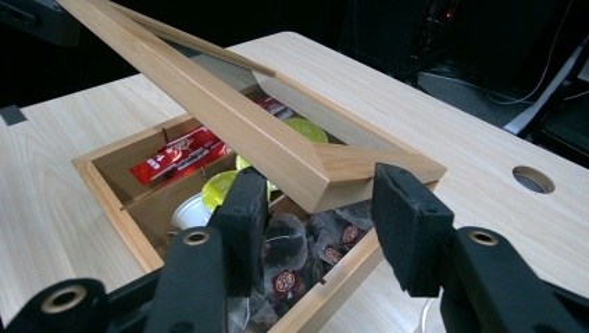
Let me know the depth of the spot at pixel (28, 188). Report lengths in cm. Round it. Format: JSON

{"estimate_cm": 32}

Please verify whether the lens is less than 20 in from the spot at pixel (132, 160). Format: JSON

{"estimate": true}

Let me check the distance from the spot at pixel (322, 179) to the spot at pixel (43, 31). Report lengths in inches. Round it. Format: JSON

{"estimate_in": 8}

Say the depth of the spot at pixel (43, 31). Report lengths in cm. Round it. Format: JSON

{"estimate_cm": 18}

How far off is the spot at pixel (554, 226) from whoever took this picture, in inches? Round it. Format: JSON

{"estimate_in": 13}

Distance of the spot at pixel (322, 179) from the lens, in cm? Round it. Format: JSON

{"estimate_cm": 9}

